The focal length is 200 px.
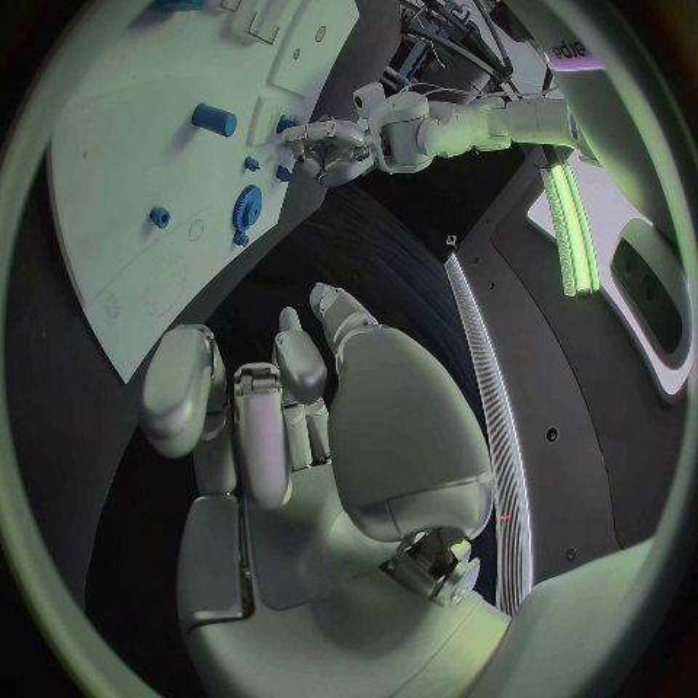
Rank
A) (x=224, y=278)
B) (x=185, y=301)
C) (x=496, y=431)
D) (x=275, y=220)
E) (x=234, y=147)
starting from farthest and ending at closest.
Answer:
(x=496, y=431) → (x=275, y=220) → (x=224, y=278) → (x=185, y=301) → (x=234, y=147)

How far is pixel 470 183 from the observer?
2026 millimetres

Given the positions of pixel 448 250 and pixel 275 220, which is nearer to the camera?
pixel 275 220

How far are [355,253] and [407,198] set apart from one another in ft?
5.52

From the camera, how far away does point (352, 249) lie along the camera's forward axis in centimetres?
132.5

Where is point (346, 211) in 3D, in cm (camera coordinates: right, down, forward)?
(3.1, -102.5, 166.8)

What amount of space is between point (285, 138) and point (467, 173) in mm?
3001

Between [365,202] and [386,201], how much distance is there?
15.84 inches

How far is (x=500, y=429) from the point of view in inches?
44.01

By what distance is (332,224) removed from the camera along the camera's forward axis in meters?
1.36

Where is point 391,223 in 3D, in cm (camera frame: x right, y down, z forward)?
(61.9, -128.7, 228.2)

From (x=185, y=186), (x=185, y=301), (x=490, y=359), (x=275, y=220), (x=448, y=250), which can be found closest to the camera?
(x=185, y=186)

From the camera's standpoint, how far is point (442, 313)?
1.66m

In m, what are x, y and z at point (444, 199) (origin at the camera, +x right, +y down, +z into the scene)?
(1.398, -1.655, 2.224)

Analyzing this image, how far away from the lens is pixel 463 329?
1.80m

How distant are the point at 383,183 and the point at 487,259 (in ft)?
5.08

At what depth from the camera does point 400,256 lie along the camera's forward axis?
70.17 inches

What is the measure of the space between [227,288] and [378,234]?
1750 millimetres

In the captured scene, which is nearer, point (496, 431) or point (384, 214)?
point (496, 431)

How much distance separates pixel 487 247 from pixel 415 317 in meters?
1.60

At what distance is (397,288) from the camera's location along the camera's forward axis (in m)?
1.39

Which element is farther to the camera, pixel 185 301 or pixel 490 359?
pixel 490 359

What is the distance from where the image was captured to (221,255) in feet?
0.84
